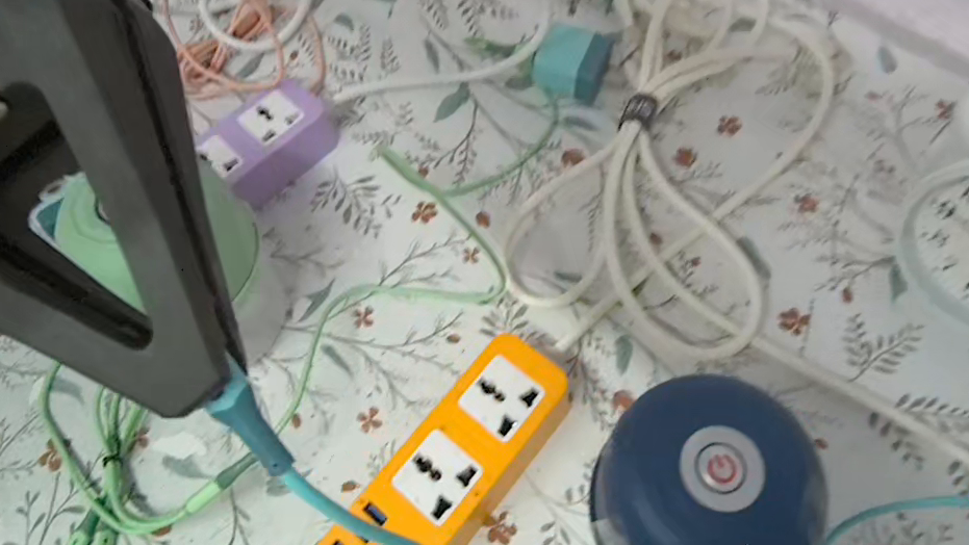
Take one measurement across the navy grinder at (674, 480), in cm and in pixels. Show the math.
True size ≈ 8.3 cm
Endpoints: (592, 483), (823, 476)
Size in the image = sqrt((823 - 592)^2 + (483 - 476)^2) = 231 px
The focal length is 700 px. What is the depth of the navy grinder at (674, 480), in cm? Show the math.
Depth = focal length * true size / size in the image = 700 * 8.3 / 231 = 25.2 cm
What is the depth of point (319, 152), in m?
0.480
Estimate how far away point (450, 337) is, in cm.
41.6
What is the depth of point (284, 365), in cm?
41.4
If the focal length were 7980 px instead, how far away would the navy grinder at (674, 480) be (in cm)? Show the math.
Depth = focal length * true size / size in the image = 7980 * 8.3 / 231 = 286.7 cm
